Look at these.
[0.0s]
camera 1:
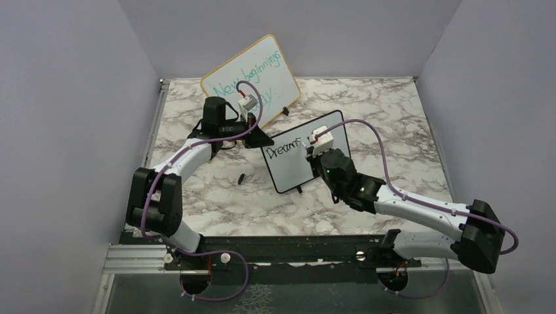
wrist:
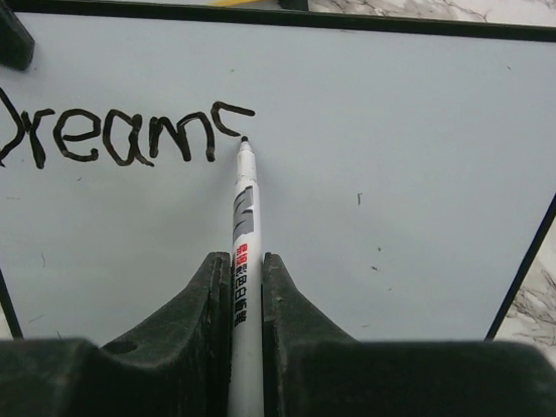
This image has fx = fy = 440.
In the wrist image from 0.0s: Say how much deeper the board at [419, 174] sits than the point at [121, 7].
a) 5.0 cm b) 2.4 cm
a
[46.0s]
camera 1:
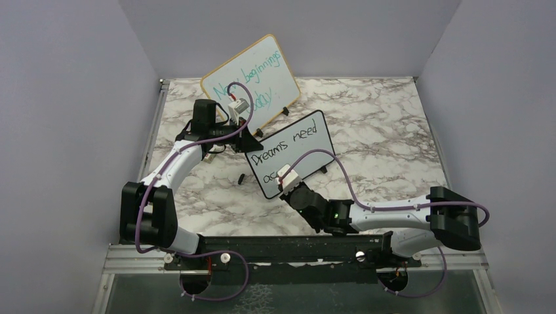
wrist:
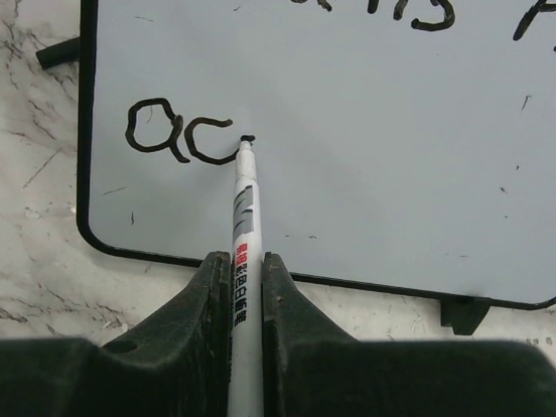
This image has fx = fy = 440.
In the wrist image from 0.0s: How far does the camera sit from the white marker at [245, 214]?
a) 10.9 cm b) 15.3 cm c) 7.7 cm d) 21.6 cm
b
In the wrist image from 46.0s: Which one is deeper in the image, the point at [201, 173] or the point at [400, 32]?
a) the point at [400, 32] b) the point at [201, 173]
b
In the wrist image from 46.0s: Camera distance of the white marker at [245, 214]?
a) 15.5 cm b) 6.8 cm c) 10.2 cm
a
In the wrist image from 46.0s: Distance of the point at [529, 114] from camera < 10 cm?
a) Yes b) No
b
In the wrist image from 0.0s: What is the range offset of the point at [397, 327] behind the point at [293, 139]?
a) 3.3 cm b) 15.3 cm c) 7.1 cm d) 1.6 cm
c
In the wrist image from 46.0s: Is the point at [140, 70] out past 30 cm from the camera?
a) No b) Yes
a
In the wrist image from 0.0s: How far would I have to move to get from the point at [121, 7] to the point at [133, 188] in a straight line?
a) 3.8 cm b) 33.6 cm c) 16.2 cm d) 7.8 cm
d
